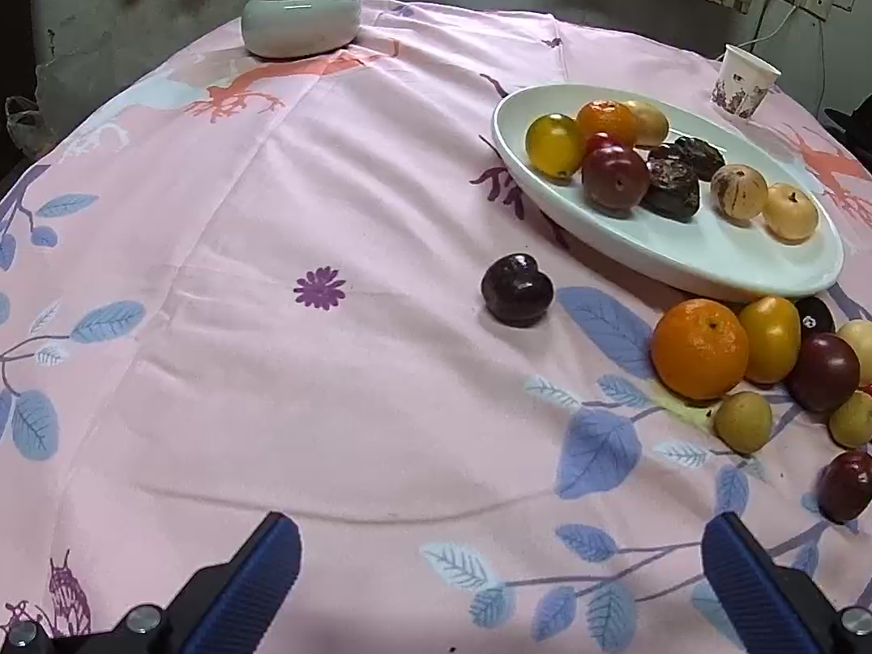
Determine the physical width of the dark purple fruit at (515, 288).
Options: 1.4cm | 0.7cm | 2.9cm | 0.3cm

2.9cm

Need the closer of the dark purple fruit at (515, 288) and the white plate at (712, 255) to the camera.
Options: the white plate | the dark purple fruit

the dark purple fruit

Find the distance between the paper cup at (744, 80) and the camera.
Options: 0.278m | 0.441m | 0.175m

0.441m

